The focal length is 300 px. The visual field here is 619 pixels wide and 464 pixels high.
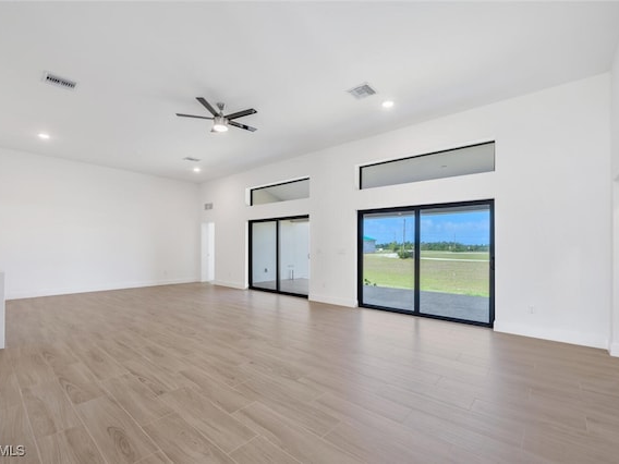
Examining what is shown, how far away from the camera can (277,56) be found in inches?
127

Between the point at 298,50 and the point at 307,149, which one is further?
the point at 307,149

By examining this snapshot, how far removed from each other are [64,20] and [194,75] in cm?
124

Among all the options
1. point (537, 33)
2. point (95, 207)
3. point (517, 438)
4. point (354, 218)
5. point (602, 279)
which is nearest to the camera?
point (517, 438)

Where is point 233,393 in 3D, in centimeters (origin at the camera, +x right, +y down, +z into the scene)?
(-64, 137, 248)

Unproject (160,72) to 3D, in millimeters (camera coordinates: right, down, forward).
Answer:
(-1766, -1890, 3440)

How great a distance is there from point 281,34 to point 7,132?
5.79 meters

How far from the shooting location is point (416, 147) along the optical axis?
515 cm

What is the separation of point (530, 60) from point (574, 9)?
2.37 ft

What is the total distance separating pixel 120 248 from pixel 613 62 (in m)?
9.96

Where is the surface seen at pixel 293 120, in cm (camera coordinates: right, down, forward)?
(-27, -185, 490)

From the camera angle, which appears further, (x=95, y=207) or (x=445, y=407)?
(x=95, y=207)

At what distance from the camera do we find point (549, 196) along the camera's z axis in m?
4.01

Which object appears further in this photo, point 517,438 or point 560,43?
point 560,43

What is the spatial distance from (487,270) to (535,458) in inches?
126

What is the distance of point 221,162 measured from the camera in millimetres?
7442

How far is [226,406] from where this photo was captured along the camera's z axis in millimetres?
2277

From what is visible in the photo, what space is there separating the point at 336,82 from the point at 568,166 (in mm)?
3141

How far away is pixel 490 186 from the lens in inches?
176

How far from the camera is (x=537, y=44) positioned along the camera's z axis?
313 centimetres

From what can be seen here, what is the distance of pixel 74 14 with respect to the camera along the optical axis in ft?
8.43

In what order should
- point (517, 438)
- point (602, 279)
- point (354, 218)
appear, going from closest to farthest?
point (517, 438) → point (602, 279) → point (354, 218)

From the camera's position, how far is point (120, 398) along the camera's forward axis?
2352 millimetres
